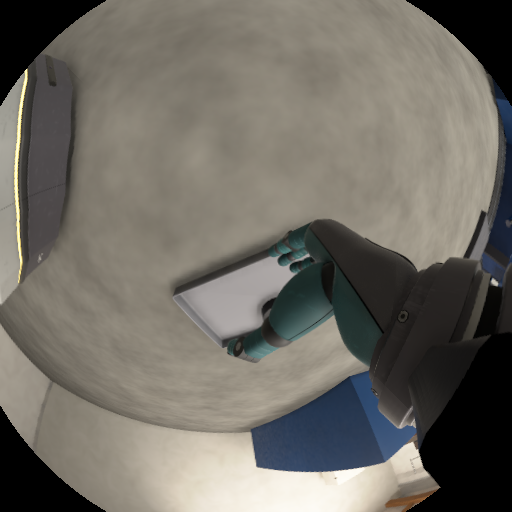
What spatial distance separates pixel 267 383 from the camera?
76.1 cm

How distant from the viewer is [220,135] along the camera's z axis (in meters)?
0.25

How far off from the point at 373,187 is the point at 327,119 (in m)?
0.19

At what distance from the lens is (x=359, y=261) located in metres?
0.06

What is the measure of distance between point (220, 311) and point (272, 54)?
593 mm

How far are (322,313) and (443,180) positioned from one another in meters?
0.73

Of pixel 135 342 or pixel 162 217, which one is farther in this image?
pixel 135 342

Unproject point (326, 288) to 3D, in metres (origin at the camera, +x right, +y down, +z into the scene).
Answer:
(0.032, 0.015, 0.076)

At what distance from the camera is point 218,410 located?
1.03 m

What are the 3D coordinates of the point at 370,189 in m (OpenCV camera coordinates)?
(0.264, -0.153, 0.334)

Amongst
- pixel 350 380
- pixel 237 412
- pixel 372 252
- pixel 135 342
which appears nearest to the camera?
pixel 372 252

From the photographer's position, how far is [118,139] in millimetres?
215

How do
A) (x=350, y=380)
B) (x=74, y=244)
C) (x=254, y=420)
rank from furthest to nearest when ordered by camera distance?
1. (x=254, y=420)
2. (x=350, y=380)
3. (x=74, y=244)

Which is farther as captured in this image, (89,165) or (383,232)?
(383,232)

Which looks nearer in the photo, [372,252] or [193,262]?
[372,252]

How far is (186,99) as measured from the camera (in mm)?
208

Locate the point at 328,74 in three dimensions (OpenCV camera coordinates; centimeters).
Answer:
(14.3, -35.9, 19.9)

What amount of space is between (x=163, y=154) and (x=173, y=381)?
0.94 metres

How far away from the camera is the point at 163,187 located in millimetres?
282

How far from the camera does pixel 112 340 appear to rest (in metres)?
0.48

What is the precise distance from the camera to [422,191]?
0.35 metres

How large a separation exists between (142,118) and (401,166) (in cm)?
58.6

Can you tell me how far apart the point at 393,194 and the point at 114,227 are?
2.191 feet
